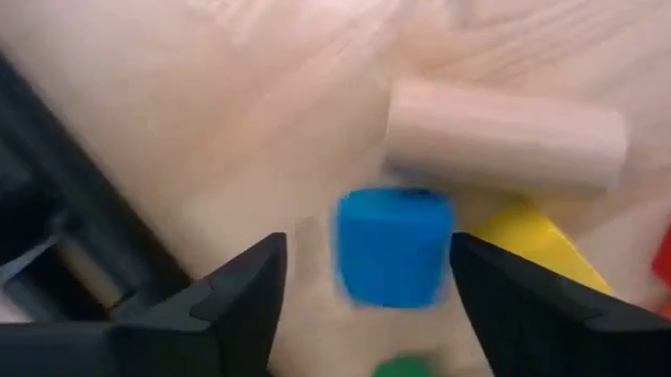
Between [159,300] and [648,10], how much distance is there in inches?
7.58

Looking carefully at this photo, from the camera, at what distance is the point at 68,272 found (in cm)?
15.0

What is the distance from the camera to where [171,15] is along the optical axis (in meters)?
0.125

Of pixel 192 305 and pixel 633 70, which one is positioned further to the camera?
pixel 633 70

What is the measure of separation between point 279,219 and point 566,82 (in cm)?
11.1

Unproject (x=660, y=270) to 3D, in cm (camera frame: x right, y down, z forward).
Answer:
(11.5, 2.9, 12.5)

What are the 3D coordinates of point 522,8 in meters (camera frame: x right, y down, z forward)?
(0.056, -0.054, 0.107)

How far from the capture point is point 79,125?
0.480 ft

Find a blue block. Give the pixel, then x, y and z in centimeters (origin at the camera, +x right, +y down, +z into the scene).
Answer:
(394, 248), at (1.7, 1.8, 10.4)

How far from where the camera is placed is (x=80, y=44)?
0.441 ft

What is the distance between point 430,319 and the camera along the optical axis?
0.487 feet

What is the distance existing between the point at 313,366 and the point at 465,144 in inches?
5.08

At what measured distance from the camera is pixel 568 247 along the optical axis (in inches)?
4.11

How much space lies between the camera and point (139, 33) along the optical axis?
5.08 inches

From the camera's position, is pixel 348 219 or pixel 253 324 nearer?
pixel 253 324

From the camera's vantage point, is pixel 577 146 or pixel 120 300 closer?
pixel 577 146

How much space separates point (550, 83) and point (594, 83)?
1.3 centimetres

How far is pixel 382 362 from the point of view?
0.160 meters
